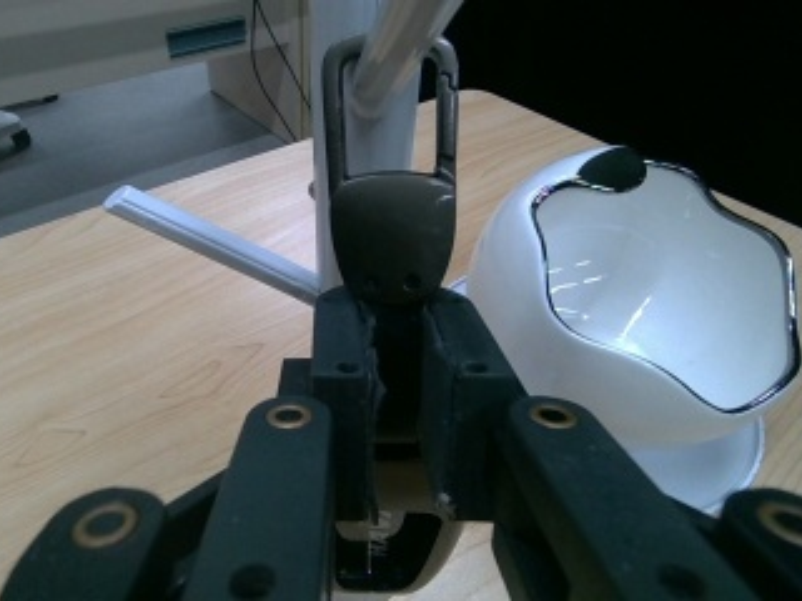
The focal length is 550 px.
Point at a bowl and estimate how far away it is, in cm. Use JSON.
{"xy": [515, 251], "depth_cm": 21.0}
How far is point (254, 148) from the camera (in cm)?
170.5
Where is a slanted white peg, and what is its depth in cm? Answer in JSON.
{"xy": [404, 38], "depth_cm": 8.3}
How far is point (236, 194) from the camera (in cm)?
41.9
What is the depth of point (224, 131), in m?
1.799
